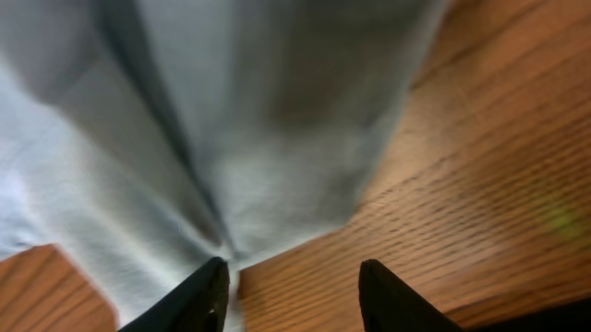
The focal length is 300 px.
Along the viewing direction, how far away is the spot at pixel (17, 312), in centimetres?
Answer: The distance between the lens and the spot at pixel (17, 312) is 14.9 centimetres.
how far away is the spot at pixel (271, 73) from the camera in this shot
Answer in centimetres.
Answer: Along the camera's viewing axis, the spot at pixel (271, 73) is 8.1 centimetres out.
What's the camera's distance to the spot at pixel (482, 203), in centimetres?
Answer: The depth of the spot at pixel (482, 203) is 10.4 centimetres.
Is the spot at pixel (489, 108) less than 4.7 centimetres away from where the picture was taken? Write 1 for yes and 0 for no.
Answer: 0
